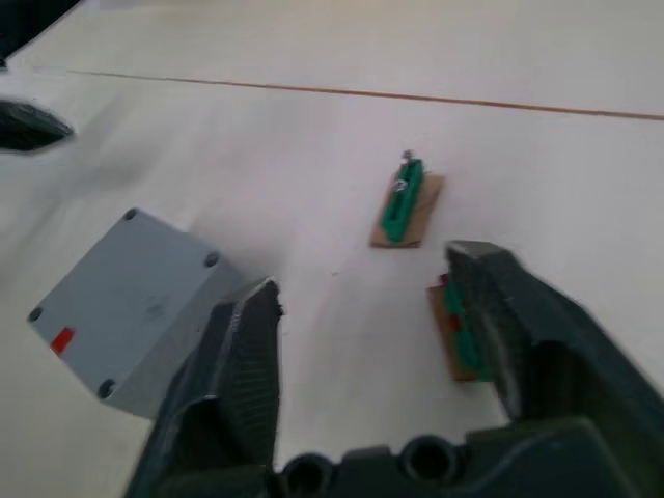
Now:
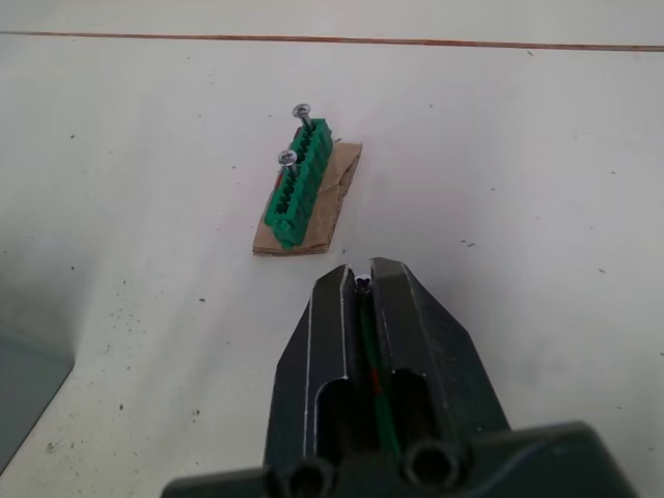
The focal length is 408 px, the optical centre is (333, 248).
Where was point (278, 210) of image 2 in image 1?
[391, 218]
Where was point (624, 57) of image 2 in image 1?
[644, 120]
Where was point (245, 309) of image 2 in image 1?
[365, 280]
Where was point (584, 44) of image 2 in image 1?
[614, 108]
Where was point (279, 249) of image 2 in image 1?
[388, 244]
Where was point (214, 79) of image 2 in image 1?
[336, 125]
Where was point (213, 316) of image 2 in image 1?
[343, 284]
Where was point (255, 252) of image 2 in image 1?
[371, 245]
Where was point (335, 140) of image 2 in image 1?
[426, 172]
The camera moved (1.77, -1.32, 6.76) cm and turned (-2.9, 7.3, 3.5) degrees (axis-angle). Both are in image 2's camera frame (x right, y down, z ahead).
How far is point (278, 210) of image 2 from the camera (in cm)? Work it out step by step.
Same point in image 1: (391, 218)
Lens distortion: small
Corrected for the turn = (391, 218) rotated by (2.9, -7.3, -3.5) degrees = (336, 196)
Disparity in x = 336 - 278 = 58 px
Pixels from centre = 336 - 333 = 3 px
Depth = (focal length * move right - pixels from centre * move ahead) / disparity = (408 * 1.77 - 3 * 6.76) / 58 = (722.16 - 20.28) / 58 = 701.88 / 58 = 12.1 cm
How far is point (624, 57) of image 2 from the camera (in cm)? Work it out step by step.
Same point in image 1: (644, 120)
Lens distortion: small
Corrected for the turn = (644, 120) rotated by (2.9, -7.3, -3.5) degrees = (565, 92)
Disparity in x = 565 - 624 = -59 px
Pixels from centre = 565 - 333 = 232 px
Depth = (focal length * move right - pixels from centre * move ahead) / disparity = (408 * 1.77 - 232 * 6.76) / (-59) = (722.16 - 1568.32) / (-59) = -846.16 / (-59) = 14.3 cm
